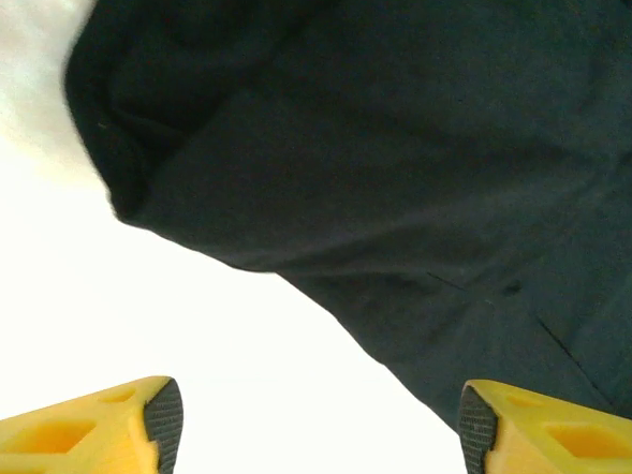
distant one of pixel (x=506, y=414), pixel (x=577, y=128) = Pixel (x=577, y=128)
pixel (x=224, y=68) vs pixel (x=452, y=470) nearer = Pixel (x=224, y=68)
depth of pixel (x=115, y=406) = 7.4 centimeters
